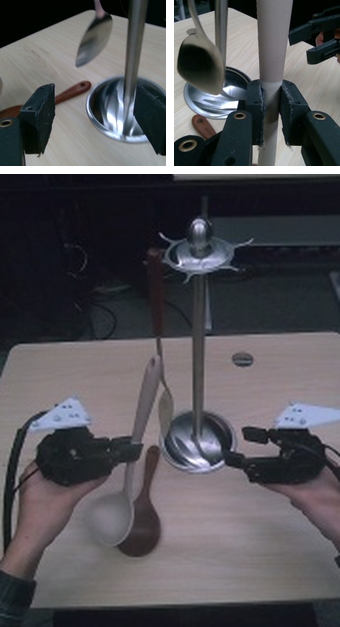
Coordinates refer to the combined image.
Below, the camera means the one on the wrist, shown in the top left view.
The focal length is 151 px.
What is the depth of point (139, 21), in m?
0.162
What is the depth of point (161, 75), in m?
0.309
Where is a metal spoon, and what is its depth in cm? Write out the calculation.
Location: (94, 38)
Edges: (78, 66), (109, 15)
Apparent size = √((109 - 78)² + (66 - 15)²) = 60 px
Real size ≈ 8.4 cm
Distance = focal length · real size / apparent size = 151 · 8.4 / 60 = 21.1 cm
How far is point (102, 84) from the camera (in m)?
0.302
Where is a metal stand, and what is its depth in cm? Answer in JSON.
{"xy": [134, 41], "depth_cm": 18.0}
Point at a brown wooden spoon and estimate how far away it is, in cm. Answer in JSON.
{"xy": [72, 91], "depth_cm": 28.9}
